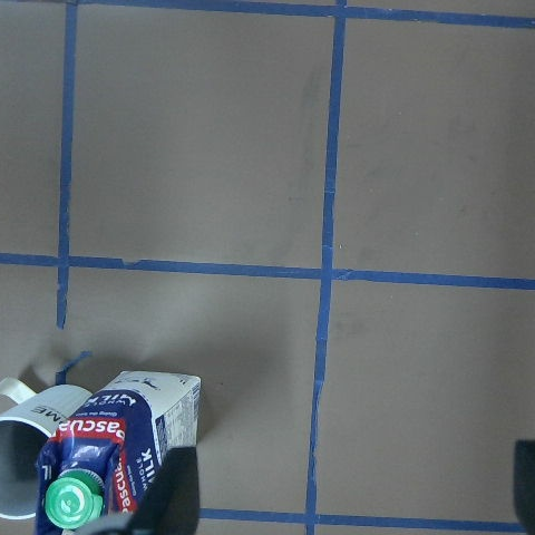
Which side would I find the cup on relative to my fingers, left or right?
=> left
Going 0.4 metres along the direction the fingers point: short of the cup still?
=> no
